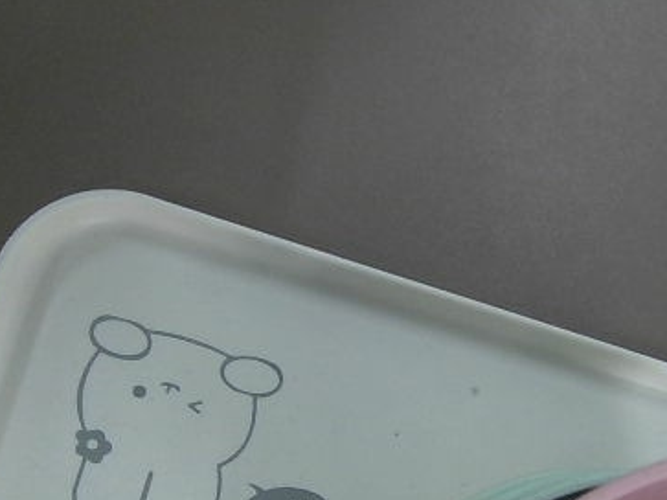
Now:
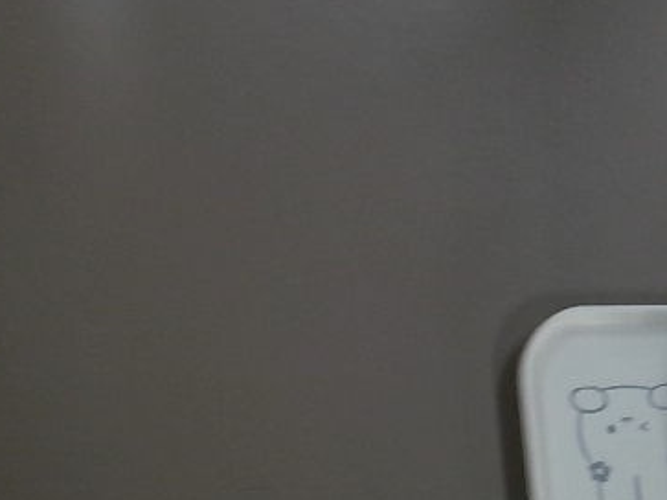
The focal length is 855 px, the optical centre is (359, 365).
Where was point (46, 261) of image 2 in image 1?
out of view
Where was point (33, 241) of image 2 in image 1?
out of view
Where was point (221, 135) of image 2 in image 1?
out of view
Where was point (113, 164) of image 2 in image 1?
out of view
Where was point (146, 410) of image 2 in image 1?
out of view
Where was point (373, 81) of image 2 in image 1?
out of view
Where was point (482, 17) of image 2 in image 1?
out of view
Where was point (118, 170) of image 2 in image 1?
out of view
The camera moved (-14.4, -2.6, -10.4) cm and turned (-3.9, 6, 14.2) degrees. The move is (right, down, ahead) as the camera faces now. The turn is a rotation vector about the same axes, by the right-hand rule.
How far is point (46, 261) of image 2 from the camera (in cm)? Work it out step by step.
Match in image 1: out of view, so can't triangulate
Estimated depth ~ 31.2 cm
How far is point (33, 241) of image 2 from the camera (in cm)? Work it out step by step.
Match in image 1: out of view, so can't triangulate
Estimated depth ~ 31.1 cm
